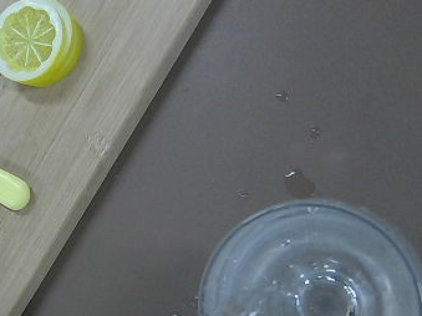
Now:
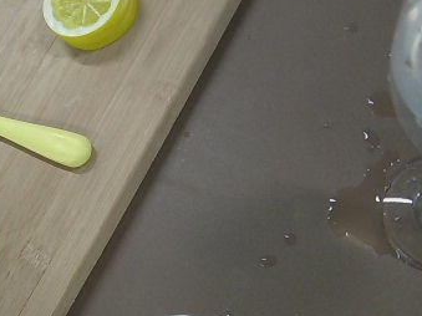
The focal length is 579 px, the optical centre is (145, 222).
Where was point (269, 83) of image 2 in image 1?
[198, 144]
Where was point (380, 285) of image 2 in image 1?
out of view
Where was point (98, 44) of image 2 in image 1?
[42, 84]
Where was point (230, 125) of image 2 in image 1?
[159, 181]
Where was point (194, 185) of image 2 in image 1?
[121, 237]
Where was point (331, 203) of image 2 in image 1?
hidden
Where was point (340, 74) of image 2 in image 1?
[263, 146]
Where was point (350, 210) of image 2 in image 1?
hidden
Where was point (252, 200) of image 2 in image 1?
[168, 260]
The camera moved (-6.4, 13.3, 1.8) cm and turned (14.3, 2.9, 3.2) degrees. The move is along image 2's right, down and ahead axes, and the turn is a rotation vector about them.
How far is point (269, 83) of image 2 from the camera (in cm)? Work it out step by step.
Match in image 1: (198, 144)
Lens distortion: small
With the camera's turn undone = (198, 144) rotated by (-14.3, -2.9, -3.2) degrees = (168, 287)
Shift in y = 287 - 83 = 204 px
Pixels from centre = 287 - 222 = 65 px
Depth = (focal length * move down - pixels from centre * move ahead) / shift = (579 * 13.3 - 65 * 1.8) / 204 = (7700.7 - 117) / 204 = 7583.7 / 204 = 37.2 cm
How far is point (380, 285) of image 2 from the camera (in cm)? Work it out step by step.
Match in image 1: out of view, so can't triangulate
Depth ~ 31.1 cm
